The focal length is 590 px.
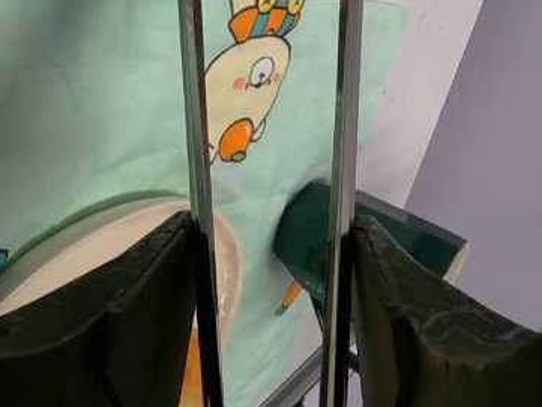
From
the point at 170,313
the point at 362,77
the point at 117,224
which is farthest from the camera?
the point at 362,77

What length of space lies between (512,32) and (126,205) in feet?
1.84

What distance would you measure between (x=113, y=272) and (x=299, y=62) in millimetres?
232

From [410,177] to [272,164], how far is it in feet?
1.20

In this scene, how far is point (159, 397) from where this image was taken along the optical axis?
11.6 centimetres

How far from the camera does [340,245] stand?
0.14m

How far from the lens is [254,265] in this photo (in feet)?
1.28

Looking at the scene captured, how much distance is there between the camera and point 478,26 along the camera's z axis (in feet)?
2.16

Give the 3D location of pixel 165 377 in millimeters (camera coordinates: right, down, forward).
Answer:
(-21, 35, 121)

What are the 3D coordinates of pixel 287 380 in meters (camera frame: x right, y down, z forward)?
(0.019, 0.190, 0.651)

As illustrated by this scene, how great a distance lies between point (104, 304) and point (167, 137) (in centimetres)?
16.4

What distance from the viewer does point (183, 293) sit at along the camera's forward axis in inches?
5.38

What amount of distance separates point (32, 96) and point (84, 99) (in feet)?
0.07

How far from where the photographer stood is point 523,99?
0.66 meters

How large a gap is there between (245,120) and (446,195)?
0.50 meters

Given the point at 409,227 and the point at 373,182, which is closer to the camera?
the point at 409,227

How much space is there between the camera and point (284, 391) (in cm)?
64.4

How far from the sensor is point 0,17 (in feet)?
0.52

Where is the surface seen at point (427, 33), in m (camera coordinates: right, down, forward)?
(0.132, -0.143, 0.484)

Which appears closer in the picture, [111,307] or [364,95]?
[111,307]

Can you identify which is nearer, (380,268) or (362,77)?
(380,268)

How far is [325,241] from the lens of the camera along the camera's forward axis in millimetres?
377

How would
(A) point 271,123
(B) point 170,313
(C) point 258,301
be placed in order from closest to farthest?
(B) point 170,313 < (A) point 271,123 < (C) point 258,301
